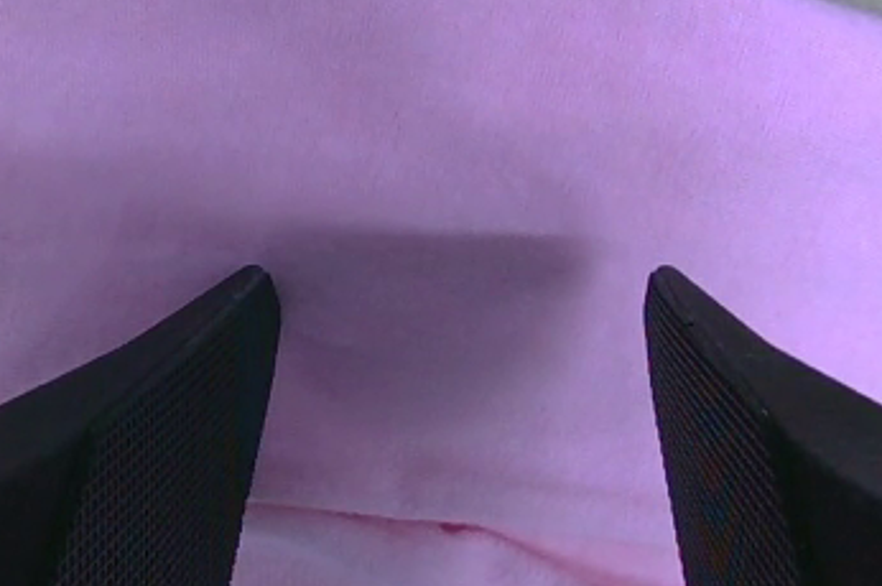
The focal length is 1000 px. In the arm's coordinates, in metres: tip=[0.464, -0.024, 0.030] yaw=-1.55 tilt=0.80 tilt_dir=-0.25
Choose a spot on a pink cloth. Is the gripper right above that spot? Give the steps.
Pink cloth: at (442, 52)
Going straight down, the gripper lands at: (438, 275)
Gap right in the picture ≈ 0.001 m
Gap up in the picture ≈ 0.036 m
Picture right, in the arm's axes = (cos(yaw), sin(yaw)) = (cos(-1.55), sin(-1.55)) = (0.021, -1.000)
Picture up, in the arm's axes = (-sin(yaw), cos(yaw)) = (1.000, 0.021)
Move = gap right * picture right + gap up * picture up = 0.001 * (0.021, -1.000) + 0.036 * (1.000, 0.021) = (0.036, 0.000) m
Goal = tip + move = (0.464, -0.024) + (0.036, 0.000) = (0.500, -0.024) m
Distance to move = sqrt(0.036^2 + 0.000^2) = 0.036 m
Lined up (within 0.02 m)? 0.036 >= 0.02, so no
